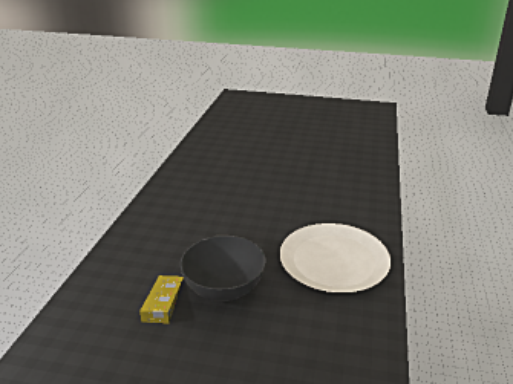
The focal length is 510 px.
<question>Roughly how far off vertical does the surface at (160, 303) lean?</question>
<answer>79°</answer>
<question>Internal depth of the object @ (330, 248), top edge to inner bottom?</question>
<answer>13 mm</answer>
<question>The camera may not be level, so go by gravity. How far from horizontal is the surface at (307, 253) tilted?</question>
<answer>0°</answer>
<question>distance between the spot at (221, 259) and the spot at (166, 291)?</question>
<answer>136 mm</answer>
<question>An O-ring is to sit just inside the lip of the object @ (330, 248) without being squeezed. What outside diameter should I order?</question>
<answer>232 mm</answer>
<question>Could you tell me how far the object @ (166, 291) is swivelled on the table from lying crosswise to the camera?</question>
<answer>85°</answer>
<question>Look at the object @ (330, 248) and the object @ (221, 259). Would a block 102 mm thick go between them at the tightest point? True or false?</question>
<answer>false</answer>
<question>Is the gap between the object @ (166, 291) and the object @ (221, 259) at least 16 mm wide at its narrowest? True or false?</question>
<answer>true</answer>
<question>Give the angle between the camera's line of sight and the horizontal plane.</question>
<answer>31°</answer>
